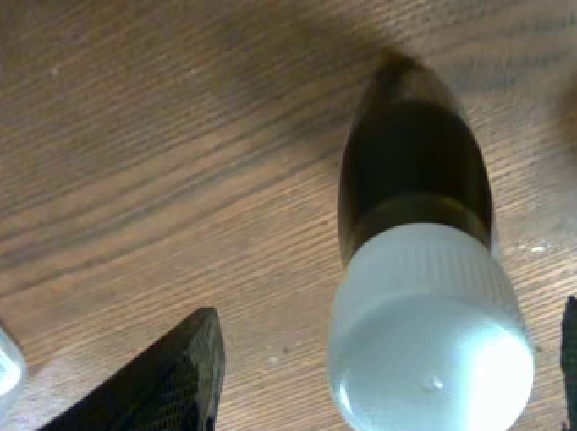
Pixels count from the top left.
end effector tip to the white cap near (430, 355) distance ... 22 millimeters
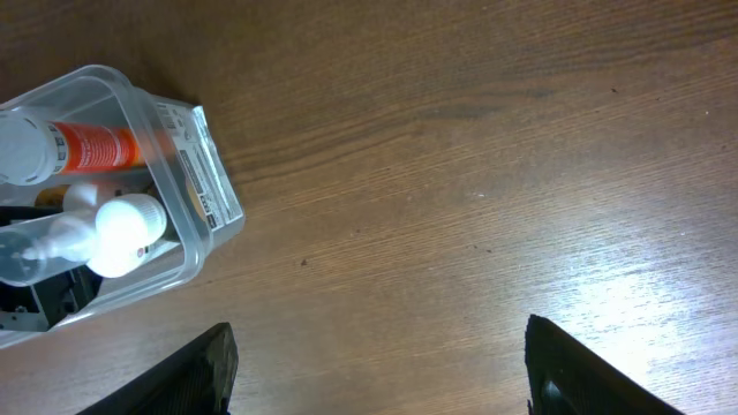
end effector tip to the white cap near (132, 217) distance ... 170 millimeters
